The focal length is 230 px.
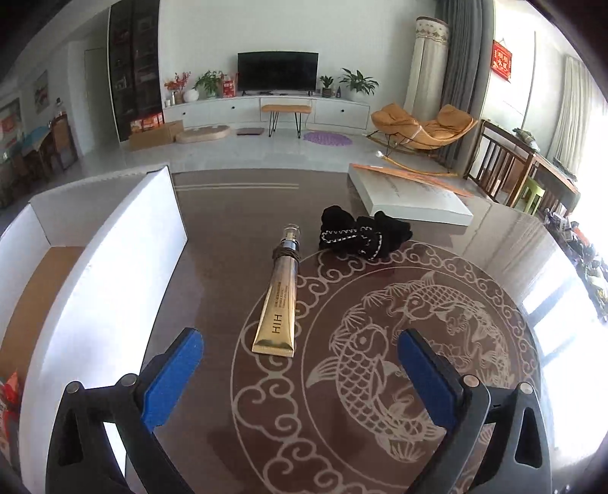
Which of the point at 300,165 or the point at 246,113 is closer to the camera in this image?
the point at 300,165

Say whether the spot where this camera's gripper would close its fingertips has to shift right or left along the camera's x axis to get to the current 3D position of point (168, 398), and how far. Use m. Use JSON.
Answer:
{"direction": "left", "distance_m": 0.049}

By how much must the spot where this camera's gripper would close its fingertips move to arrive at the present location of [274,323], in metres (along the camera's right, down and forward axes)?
(-0.019, 0.015, 0.061)

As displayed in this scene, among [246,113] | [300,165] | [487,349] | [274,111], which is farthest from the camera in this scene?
[246,113]

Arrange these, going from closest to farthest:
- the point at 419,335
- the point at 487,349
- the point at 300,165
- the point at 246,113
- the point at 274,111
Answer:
the point at 419,335, the point at 487,349, the point at 300,165, the point at 274,111, the point at 246,113

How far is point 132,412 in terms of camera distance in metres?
0.047

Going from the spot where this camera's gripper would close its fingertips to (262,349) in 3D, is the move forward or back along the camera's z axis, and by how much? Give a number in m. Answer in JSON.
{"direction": "forward", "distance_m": 0.051}

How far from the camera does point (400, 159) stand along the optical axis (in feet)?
6.161

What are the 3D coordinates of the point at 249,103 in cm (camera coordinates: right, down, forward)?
(-52.0, -172.0, 205.3)

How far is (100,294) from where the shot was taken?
112 mm

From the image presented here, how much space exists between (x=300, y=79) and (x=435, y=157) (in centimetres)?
170.4

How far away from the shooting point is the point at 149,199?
0.177 m

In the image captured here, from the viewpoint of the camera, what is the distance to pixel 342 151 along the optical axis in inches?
73.76

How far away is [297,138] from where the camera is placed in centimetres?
207.4

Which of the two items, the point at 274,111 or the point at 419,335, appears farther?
the point at 274,111

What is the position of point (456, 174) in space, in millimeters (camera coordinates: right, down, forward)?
(1592, -899, 1844)

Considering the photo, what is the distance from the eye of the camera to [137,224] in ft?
0.533

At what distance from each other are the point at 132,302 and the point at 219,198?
0.227 metres

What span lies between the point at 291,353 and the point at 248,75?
9.244 ft

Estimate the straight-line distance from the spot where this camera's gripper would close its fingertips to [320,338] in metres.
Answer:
0.072

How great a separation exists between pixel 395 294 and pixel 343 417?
0.136 metres

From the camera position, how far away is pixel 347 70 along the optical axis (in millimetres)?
1868

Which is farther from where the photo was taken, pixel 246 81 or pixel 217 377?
pixel 246 81

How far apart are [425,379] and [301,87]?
2822 mm

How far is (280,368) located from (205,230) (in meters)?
0.198

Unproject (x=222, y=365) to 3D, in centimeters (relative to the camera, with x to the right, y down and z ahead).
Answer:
(-6.1, 8.3, 17.1)

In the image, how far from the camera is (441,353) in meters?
0.182
